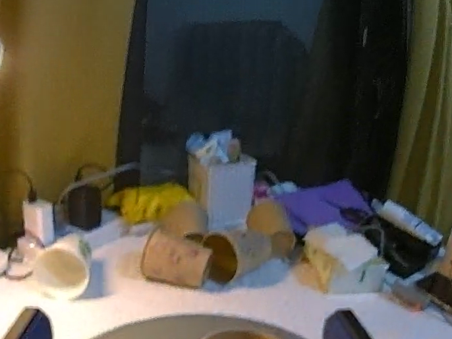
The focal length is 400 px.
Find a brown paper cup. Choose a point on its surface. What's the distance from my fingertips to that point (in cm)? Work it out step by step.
Where the fingertips would meet: pixel (182, 313), depth: about 13.1 cm
Brown paper cup: pixel (174, 260), depth: about 51.6 cm
Forward = object depth - fingertip depth = 51.6 - 13.1 = 38.5 cm
Right of the fingertips: about -1.2 cm
Down from the fingertips: about 3.2 cm
Straight-line distance = sqrt(forward^2 + right^2 + down^2) = sqrt(38.5^2 + (-1.2)^2 + 3.2^2) = 38.7 cm
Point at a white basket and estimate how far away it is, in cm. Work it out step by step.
Pixel: (221, 189)
Edges: (190, 192), (252, 192)
Size in the image = 252 - 190 = 62 px
True size: about 11.2 cm
Depth = focal length * true size / size in the image = 400 * 11.2 / 62 = 72.3 cm
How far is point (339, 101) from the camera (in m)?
1.210
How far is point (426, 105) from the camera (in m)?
1.046
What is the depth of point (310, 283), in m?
0.551
